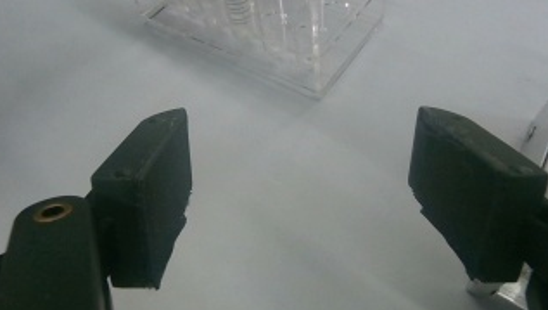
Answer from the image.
I'd like the distance from the camera to the surface at (315,255). Give it in centimetres.
Answer: 17.1
I want to know how far the surface at (446,201) is from the camera. Give it in centimetres.
Answer: 8.8
Estimate depth: the surface at (433,161). Give it in centimetres.
Answer: 9.2
Any idea how far the surface at (21,6) is from the surface at (433,161), in centimetres?
Answer: 35.1
Is it more than 8.5 cm from the camera to the surface at (213,200)? (yes/no)
Answer: yes
In this picture, how far from the camera is the surface at (21,6), in centimetres?
Answer: 30.6
The surface at (140,179) — depth, in centimetres?
Answer: 7.0
